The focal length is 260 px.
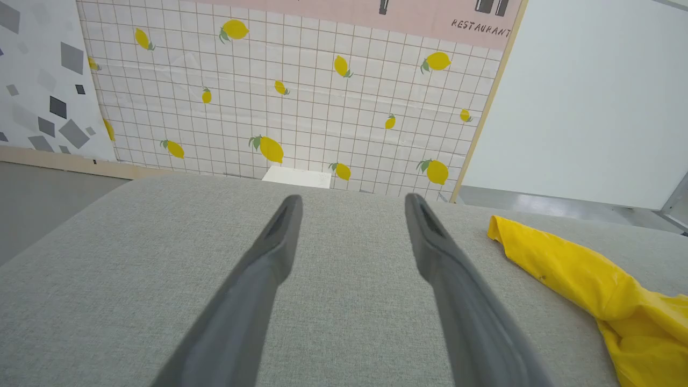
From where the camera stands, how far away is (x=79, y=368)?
17.2 cm

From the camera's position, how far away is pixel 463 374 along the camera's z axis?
0.219 ft

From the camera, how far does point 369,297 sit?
0.814 feet

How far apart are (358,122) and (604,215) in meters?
1.337

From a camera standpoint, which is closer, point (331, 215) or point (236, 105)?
point (331, 215)

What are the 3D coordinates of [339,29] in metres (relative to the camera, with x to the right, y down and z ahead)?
(-0.005, -0.438, 0.751)

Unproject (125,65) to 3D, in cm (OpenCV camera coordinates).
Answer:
(-67.4, -36.7, 80.5)

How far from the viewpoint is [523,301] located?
0.264 metres

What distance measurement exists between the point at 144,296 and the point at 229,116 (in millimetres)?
756

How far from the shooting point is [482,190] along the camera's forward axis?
119.6 cm

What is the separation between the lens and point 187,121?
0.892 meters

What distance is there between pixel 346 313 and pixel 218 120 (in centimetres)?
84.5

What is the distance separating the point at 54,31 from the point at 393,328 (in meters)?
1.210

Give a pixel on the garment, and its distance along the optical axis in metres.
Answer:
(591, 285), 0.254 metres

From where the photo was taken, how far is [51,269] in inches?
9.68

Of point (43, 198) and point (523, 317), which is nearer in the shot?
point (523, 317)

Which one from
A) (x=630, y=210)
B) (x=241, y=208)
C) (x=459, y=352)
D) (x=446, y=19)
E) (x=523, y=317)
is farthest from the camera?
(x=630, y=210)

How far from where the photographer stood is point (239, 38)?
767mm
